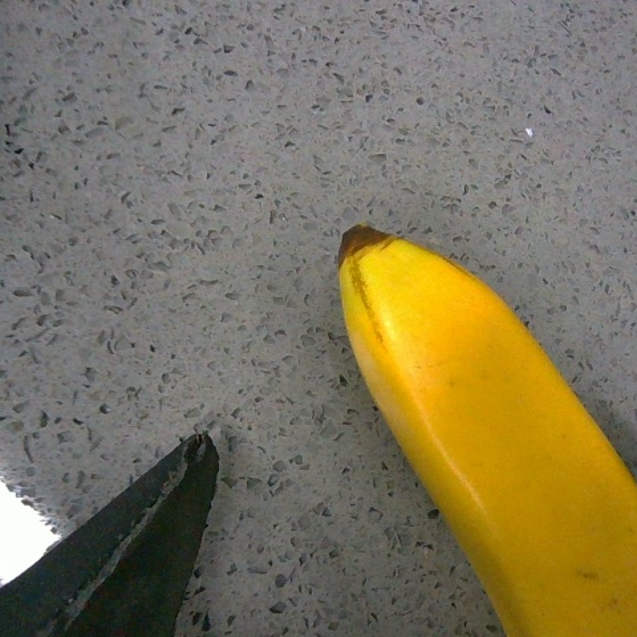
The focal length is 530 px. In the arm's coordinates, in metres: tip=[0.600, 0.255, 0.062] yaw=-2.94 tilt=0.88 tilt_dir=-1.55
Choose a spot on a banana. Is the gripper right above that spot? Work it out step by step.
Banana: pixel (504, 438)
Where the gripper would land: (412, 443)
Gap right in the image ≈ 0.015 m
Gap up in the image ≈ 0.001 m
Image right, in the arm's axes = (cos(yaw), sin(yaw)) = (cos(-2.94), sin(-2.94)) = (-0.980, -0.200)
Image up, in the arm's axes = (-sin(yaw), cos(yaw)) = (0.200, -0.980)
Move = gap right * image right + gap up * image up = 0.015 * (-0.980, -0.200) + 0.001 * (0.200, -0.980) = (-0.014, -0.004) m
Target = tip + move = (0.600, 0.255) + (-0.014, -0.004) = (0.586, 0.251) m
Length of the move = sqrt((-0.014)^2 + (-0.004)^2) = 0.015 m
Lined up (within 0.02 m)? 0.015 < 0.02, so yes
